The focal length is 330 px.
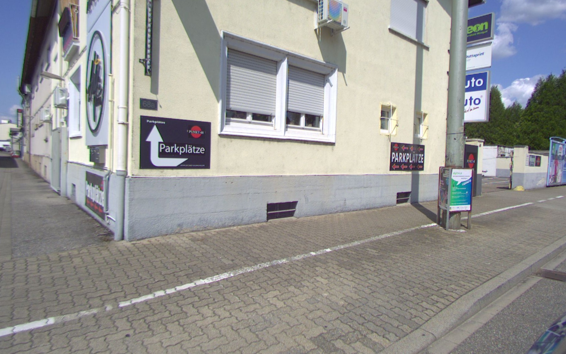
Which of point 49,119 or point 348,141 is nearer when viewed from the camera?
point 348,141

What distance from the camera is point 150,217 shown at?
534cm

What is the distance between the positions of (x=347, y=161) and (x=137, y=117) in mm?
5061

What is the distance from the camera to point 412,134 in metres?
10.2

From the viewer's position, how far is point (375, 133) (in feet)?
29.5

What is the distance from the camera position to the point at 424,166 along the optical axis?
35.4 ft

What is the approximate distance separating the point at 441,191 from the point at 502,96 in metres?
65.2

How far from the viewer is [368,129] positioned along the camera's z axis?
347 inches

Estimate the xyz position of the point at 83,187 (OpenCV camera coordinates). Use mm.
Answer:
(-4891, 252, 8274)

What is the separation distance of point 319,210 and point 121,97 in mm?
4649

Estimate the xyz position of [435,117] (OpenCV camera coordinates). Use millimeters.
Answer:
(5146, -1929, 11039)

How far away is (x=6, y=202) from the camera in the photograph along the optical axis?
9308 millimetres

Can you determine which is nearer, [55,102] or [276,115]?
[276,115]

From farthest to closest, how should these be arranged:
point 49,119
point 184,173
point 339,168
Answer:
point 49,119 → point 339,168 → point 184,173

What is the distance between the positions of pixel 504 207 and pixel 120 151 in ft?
35.7

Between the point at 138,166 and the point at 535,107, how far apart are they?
180ft

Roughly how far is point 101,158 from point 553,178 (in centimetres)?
2531

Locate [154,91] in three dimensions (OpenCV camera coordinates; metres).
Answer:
(-2.05, -1.32, 5.28)

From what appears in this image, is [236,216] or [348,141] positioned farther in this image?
[348,141]

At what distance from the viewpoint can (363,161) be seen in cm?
877

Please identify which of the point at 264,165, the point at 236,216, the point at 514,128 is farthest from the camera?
the point at 514,128

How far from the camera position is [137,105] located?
5158mm

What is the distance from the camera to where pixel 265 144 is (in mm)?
6729
